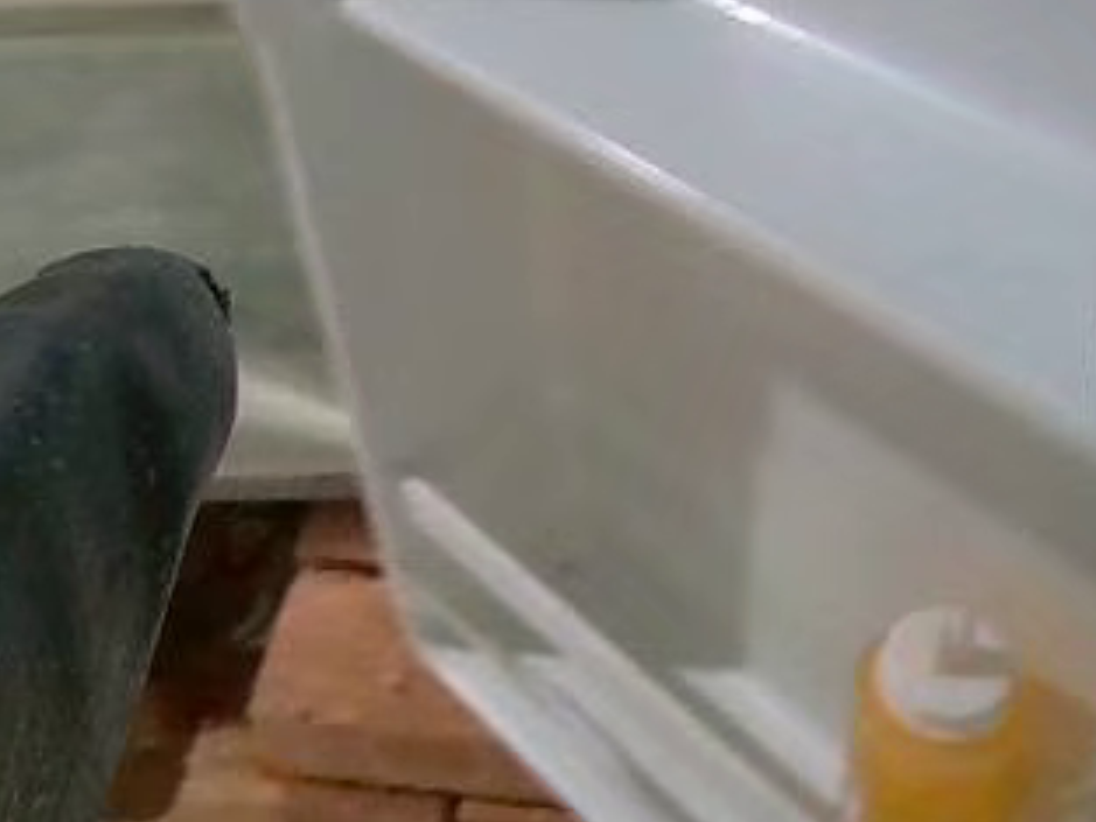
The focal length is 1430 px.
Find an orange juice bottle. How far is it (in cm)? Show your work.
Position in the image: (943, 718)
Opposite edges: (853, 753), (1032, 783)
Span in the image = sqrt((1032 - 853)^2 + (783 - 753)^2) = 181 px
Actual span ≈ 5.2 cm
Depth = focal length * actual span / span in the image = 1430 * 5.2 / 181 = 41.1 cm
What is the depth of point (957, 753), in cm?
40.4
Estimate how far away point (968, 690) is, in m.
0.40
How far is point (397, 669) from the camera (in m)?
0.73
